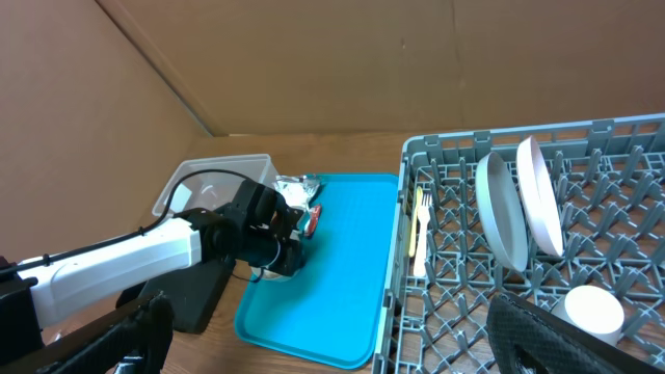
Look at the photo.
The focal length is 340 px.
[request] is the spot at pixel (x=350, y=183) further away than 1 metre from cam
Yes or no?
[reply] No.
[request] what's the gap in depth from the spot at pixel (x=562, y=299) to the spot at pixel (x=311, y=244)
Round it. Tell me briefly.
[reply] That's about 0.32 metres.
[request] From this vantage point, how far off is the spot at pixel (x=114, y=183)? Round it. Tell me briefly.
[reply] I'd estimate 0.97 metres.
